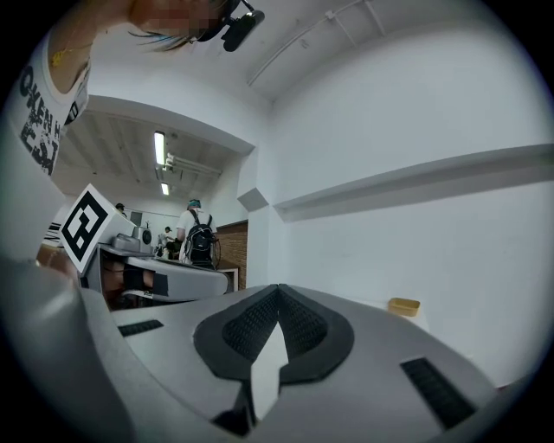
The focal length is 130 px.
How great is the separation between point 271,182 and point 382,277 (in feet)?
3.991

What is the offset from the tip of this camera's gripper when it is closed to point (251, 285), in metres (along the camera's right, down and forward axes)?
(-0.289, 0.651, 1.199)

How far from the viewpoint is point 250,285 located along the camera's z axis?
1318 mm

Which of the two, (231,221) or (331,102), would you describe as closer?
(331,102)

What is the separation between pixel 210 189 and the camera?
3.867 meters

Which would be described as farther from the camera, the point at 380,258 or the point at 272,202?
the point at 272,202

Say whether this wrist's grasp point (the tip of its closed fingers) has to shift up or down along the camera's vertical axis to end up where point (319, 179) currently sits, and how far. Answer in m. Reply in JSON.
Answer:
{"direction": "up", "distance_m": 0.343}

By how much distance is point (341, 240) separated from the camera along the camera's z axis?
2.871 feet

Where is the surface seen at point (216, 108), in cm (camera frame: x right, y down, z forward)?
(-66.5, -119.2, 107.1)

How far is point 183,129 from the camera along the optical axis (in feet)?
3.290

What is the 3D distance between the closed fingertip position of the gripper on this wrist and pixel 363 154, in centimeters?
89.5

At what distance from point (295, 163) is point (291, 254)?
2.739 ft

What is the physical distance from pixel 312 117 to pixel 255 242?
1362 mm

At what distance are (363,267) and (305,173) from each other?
0.801m

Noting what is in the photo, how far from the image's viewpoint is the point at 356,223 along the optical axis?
0.813 meters

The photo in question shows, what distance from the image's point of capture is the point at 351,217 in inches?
33.35

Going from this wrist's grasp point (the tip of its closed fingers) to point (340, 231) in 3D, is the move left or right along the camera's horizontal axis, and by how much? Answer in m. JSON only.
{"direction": "right", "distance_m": 0.451}

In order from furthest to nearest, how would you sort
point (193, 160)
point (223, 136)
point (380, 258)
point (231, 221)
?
point (193, 160) > point (231, 221) > point (223, 136) > point (380, 258)

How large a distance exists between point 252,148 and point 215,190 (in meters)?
2.487

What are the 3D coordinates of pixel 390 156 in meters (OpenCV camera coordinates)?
(0.618, -0.352, 0.550)

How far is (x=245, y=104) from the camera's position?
133.1 centimetres

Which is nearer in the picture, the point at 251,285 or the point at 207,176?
the point at 251,285

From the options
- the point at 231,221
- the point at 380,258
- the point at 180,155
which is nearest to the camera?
the point at 380,258

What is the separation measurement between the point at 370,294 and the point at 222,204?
2840mm

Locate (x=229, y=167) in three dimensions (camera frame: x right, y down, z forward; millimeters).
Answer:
(-1118, -1192, 2759)

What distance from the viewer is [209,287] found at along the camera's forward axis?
0.120m

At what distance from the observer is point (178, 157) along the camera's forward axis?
7.873 feet
